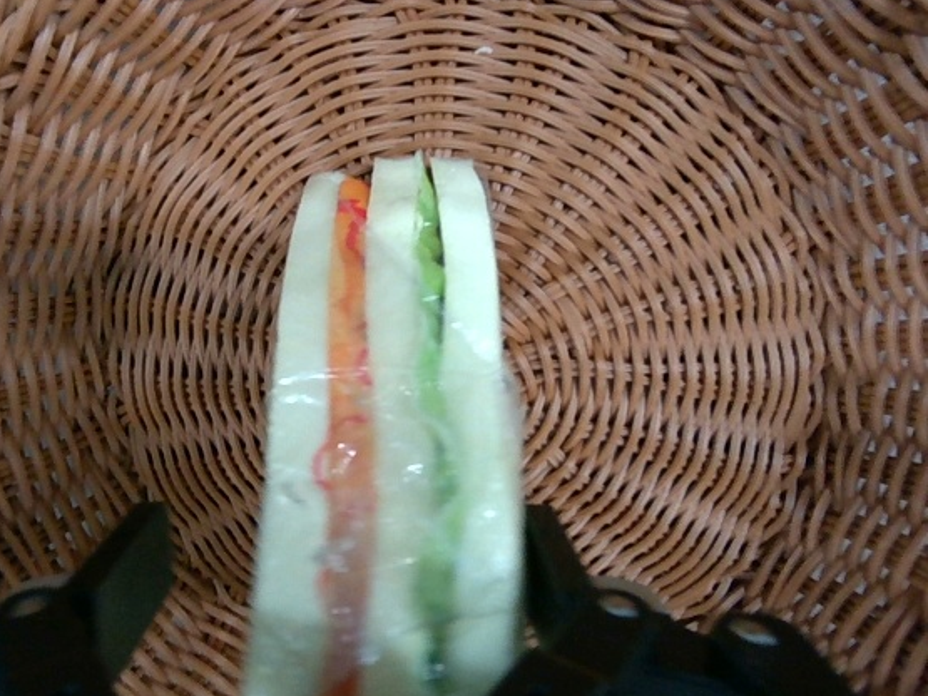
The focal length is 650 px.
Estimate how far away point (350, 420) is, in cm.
13.3
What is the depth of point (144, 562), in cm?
13.6
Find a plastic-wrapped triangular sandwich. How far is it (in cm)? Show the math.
Position in the image: (390, 455)
Edges: (267, 425), (521, 439)
Apparent span = √((521 - 267)² + (439 - 425)²) = 254 px
Physical span ≈ 5.2 cm
Depth = focal length · physical span / apparent span = 650 · 5.2 / 254 = 13.3 cm
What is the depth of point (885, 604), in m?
0.165
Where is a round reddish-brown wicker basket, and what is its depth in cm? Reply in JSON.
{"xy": [659, 204], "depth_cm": 18.7}
